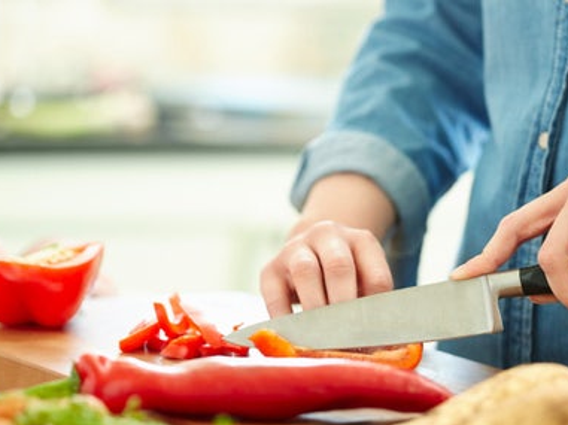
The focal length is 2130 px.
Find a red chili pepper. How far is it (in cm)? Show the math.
Position in the image: (254, 386)
Endpoints: (81, 381), (450, 392)
Apparent span = sqrt((450 - 81)^2 + (392 - 381)^2) = 369 px
Real span: about 19.3 cm
Depth = focal length * real span / apparent span = 2130 * 19.3 / 369 = 111.4 cm
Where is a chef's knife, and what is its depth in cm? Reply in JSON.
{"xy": [436, 306], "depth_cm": 125.0}
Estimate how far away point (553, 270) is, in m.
1.194
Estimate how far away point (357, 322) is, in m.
1.272
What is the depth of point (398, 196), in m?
1.477
